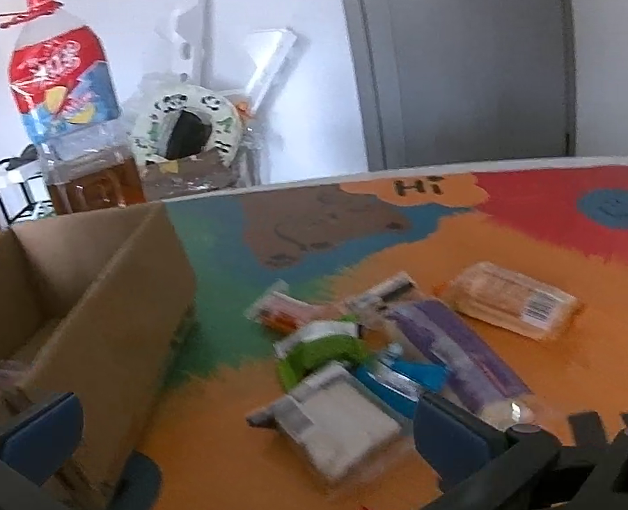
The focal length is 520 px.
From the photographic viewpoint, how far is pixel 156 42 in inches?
74.31

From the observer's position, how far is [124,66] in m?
1.947

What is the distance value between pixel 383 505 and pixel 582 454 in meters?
0.188

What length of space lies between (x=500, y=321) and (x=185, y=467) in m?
0.225

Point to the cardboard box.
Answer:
(64, 314)

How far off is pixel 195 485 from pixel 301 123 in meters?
1.885

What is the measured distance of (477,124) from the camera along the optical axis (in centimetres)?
197.4

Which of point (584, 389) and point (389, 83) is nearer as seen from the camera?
point (584, 389)

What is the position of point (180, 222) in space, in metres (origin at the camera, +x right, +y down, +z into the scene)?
(-0.153, -0.038, 0.585)

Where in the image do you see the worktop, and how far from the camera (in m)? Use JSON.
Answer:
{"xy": [578, 258], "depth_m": 0.404}

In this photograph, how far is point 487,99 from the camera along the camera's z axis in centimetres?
191.8

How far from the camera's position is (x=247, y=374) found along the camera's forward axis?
0.345 m

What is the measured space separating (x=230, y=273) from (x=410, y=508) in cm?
28.2

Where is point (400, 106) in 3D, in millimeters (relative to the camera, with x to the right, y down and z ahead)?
(348, -581, 1968)

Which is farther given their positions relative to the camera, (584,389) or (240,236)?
(240,236)

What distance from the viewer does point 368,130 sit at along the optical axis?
202.4 cm

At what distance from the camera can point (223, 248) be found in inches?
20.15

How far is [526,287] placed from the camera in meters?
0.338

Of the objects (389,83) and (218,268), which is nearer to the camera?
(218,268)
